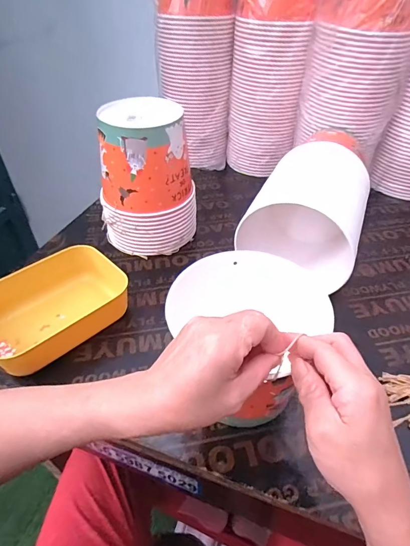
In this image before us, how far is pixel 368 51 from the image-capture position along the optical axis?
58.4cm

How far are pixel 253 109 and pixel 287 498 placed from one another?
0.691 meters

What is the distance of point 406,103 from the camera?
660 mm

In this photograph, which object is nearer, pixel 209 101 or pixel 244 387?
pixel 244 387

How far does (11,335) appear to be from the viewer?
19.21 inches

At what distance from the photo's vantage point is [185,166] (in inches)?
22.28

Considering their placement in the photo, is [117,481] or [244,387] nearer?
[244,387]

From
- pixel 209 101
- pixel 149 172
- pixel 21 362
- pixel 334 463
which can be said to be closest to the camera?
pixel 334 463

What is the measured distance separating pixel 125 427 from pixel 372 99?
0.681 meters

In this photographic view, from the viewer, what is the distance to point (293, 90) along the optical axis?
2.309 feet

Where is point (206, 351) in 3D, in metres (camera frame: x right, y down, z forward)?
(0.001, 0.054, 0.238)

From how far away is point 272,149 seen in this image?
778 mm

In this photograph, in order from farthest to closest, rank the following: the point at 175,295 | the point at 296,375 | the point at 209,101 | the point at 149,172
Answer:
the point at 209,101, the point at 149,172, the point at 175,295, the point at 296,375

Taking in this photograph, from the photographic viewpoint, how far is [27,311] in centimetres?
51.3

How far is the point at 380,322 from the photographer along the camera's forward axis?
508 millimetres

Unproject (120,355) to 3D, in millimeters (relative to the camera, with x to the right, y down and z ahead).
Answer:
(-112, 109, 464)

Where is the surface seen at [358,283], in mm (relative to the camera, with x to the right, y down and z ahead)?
(249, 17, 566)

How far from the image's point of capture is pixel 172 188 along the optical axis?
0.557 metres

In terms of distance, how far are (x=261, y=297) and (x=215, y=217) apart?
0.338 meters

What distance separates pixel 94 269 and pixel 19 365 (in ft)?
0.655

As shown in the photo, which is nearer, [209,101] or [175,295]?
[175,295]

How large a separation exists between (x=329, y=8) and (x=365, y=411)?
0.651m

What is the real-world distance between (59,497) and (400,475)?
526 millimetres
